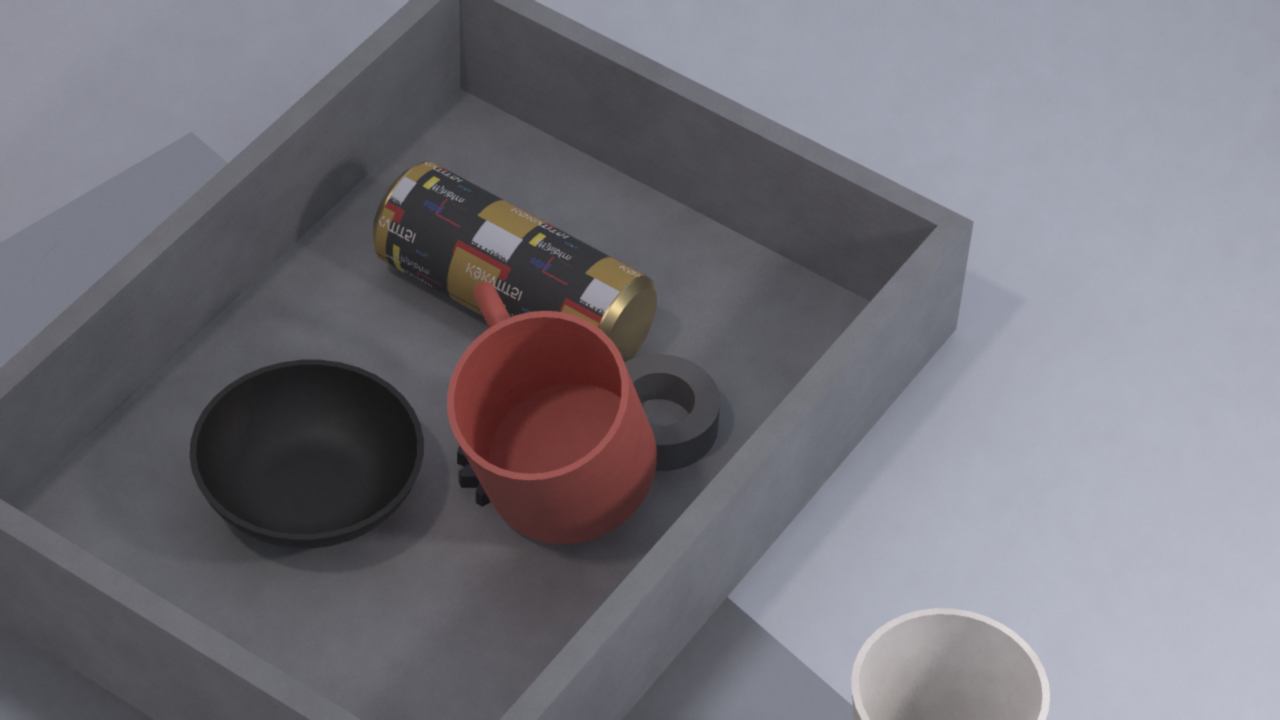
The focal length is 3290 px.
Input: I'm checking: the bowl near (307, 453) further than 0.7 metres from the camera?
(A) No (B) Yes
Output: B
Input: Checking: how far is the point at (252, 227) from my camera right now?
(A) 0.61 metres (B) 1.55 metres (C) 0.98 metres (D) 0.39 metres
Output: B
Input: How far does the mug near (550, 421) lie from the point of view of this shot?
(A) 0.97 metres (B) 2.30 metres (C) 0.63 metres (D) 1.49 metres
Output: D
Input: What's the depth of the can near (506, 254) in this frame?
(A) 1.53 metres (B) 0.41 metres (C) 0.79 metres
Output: A
